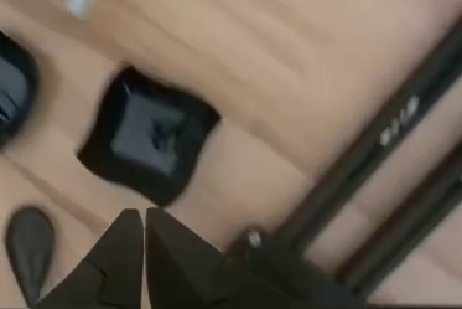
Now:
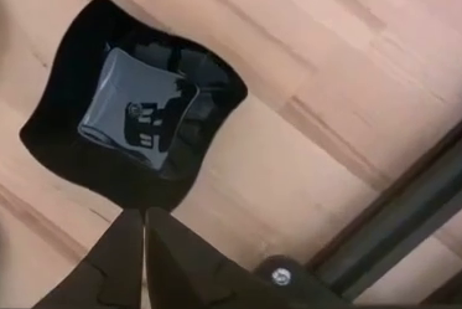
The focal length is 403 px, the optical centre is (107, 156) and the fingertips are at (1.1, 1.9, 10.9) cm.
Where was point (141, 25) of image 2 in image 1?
[153, 78]
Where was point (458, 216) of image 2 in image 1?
[360, 194]
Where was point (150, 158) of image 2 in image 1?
[161, 165]
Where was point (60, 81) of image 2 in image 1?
[101, 119]
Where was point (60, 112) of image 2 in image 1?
[101, 138]
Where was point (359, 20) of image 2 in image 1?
[292, 68]
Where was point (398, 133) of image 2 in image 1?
[322, 141]
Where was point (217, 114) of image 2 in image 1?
[204, 133]
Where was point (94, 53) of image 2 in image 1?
[123, 98]
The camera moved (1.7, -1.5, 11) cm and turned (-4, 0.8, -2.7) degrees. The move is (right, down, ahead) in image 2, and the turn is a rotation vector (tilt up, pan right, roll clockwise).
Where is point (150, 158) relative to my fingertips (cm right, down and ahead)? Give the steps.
Same point in image 1: (161, 165)
Lens distortion: small
With the camera's turn undone = (161, 165) rotated by (4, -0.8, 2.7) degrees = (155, 139)
Parallax in y = 139 - 158 = -19 px
Pixels from centre = 139 - 156 = -17 px
Depth = (focal length * move down - pixels from centre * move ahead) / parallax = (403 * (-1.5) - (-17) * 11) / (-19) = (-604.5 - (-187)) / (-19) = -417.5 / (-19) = 22.0 cm
Right of the camera = (x - centre x) * depth / focal length = (150 - 107) * 22.0 / 403 = 2.3 cm
Down from the camera = (y - centre y) * depth / focal length = (158 - 156) * 22.0 / 403 = 0.1 cm
From the fingertips = (right, down, depth) - fingertips = (2.3, 0.1, 22.0) - (1.1, 1.9, 10.9) = (1.2, -1.8, 11.1) cm
Between the fingers? no
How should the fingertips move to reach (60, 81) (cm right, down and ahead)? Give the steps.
Same point in image 1: (101, 119)
Lens distortion: small
With the camera's turn undone = (101, 119) rotated by (4, -0.8, 2.7) degrees = (98, 90)
Parallax in x = 98 - 60 = 38 px
Pixels from centre = 98 - 107 = -9 px
Depth = (focal length * move right - pixels from centre * move ahead) / parallax = (403 * 1.7 - (-9) * 11) / 38 = (685.1 - (-99)) / 38 = 784.1 / 38 = 20.6 cm
Right of the camera = (x - centre x) * depth / focal length = (60 - 107) * 20.6 / 403 = -2.4 cm
Down from the camera = (y - centre y) * depth / focal length = (81 - 156) * 20.6 / 403 = -3.8 cm
From the fingertips = (right, down, depth) - fingertips = (-2.4, -3.8, 20.6) - (1.1, 1.9, 10.9) = (-3.5, -5.7, 9.7) cm
Between the fingers? no
